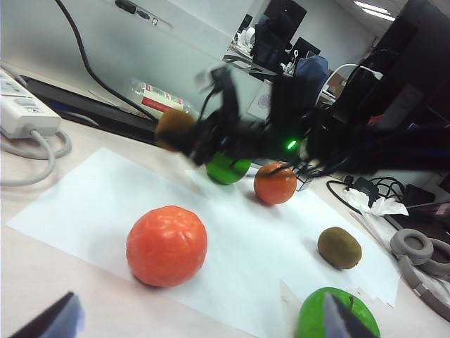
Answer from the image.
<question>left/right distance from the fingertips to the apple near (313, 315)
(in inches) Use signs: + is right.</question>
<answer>+3.6</answer>
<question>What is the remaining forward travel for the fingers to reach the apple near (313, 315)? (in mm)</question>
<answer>148</answer>
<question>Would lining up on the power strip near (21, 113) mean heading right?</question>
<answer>Nope</answer>
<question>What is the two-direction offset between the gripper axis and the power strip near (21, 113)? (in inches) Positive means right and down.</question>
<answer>(-9.1, +1.6)</answer>
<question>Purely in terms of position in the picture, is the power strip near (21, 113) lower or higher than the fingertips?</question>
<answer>Higher</answer>
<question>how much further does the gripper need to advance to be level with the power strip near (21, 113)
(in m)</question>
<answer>0.283</answer>
